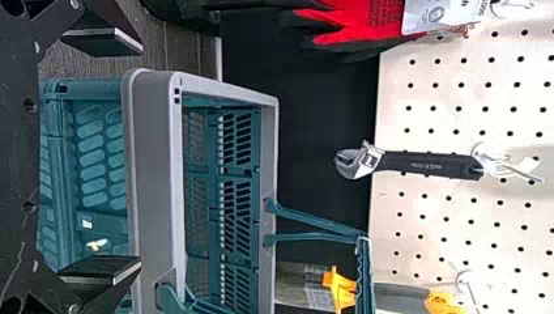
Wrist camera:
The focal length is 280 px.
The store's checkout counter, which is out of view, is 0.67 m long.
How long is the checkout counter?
0.67 m
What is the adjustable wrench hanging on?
A hook on the pegboard
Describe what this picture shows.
A sideways view of a teal and grey basket beside a white pegboard where tools and red and black gloves hang, with black gripper parts at the edge.
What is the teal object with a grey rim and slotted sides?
A plastic shopping basket
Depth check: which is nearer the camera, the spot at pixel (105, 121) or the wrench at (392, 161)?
The spot at pixel (105, 121).
